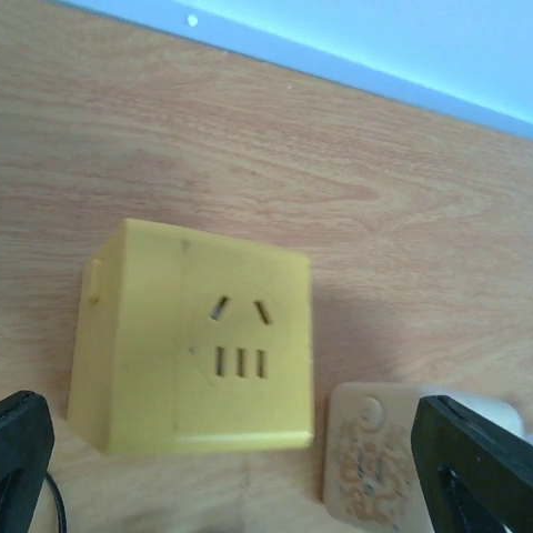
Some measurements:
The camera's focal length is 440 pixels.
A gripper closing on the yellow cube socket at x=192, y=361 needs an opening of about 8 centimeters.
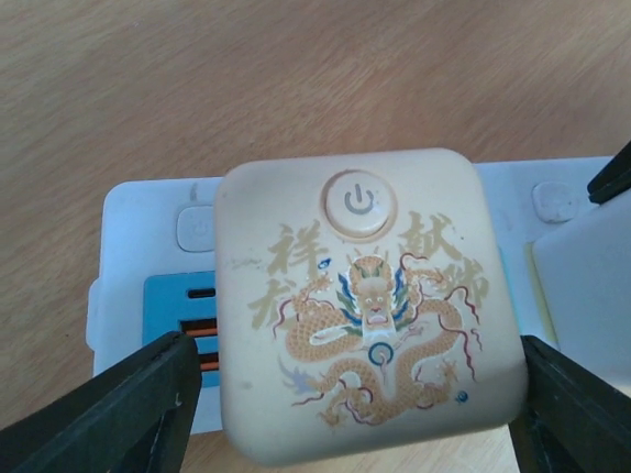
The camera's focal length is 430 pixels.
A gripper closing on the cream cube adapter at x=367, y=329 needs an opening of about 5 centimeters.
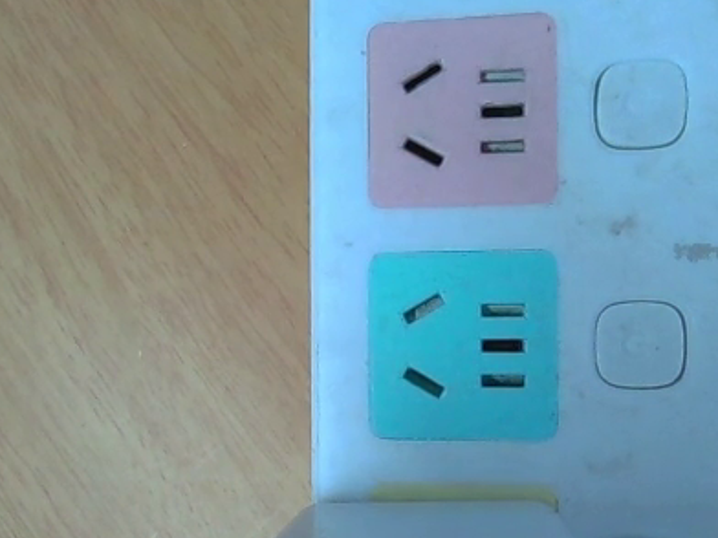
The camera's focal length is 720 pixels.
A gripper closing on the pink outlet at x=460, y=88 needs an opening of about 3 centimeters.
